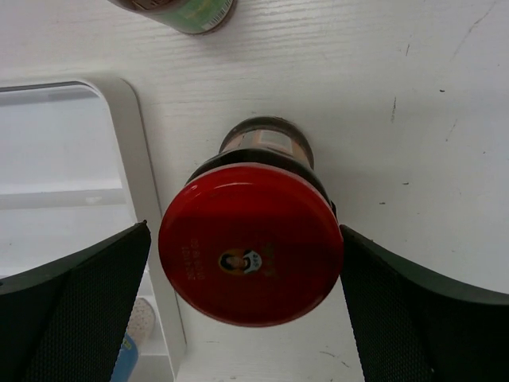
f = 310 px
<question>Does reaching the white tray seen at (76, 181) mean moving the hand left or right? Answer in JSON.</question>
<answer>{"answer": "left"}</answer>
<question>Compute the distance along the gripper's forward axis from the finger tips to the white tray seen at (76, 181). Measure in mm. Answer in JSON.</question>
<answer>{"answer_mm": 82}</answer>
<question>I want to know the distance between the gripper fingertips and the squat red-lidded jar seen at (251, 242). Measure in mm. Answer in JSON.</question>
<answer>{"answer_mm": 42}</answer>
